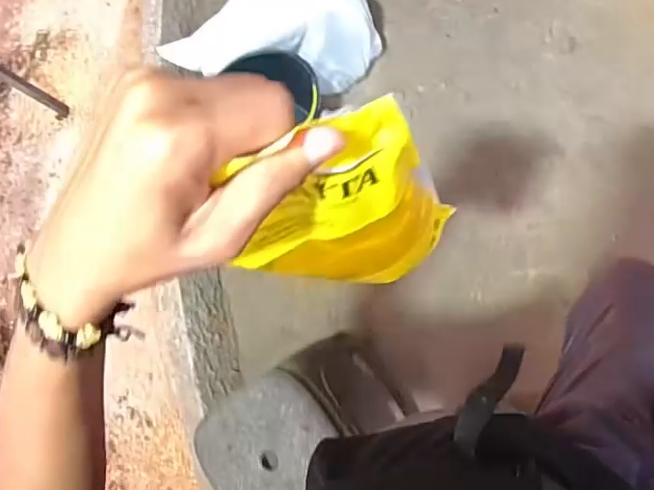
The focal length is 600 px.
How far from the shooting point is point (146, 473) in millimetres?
1582

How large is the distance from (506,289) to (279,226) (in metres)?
1.140

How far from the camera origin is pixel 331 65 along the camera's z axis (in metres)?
1.397

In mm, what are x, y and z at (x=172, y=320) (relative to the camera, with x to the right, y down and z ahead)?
(-371, 173, 1365)

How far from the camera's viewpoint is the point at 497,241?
4.535ft

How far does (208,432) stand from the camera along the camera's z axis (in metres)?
1.050

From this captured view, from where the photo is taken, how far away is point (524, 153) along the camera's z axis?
138.8 centimetres

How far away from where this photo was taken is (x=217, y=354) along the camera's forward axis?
1.451 metres

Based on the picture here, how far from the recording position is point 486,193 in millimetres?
1395

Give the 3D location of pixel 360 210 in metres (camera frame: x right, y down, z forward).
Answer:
(0.016, -0.016, 0.282)

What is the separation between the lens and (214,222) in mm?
219

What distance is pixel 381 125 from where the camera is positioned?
0.239 metres

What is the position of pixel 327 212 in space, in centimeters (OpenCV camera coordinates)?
(0.0, -1.5, 27.6)
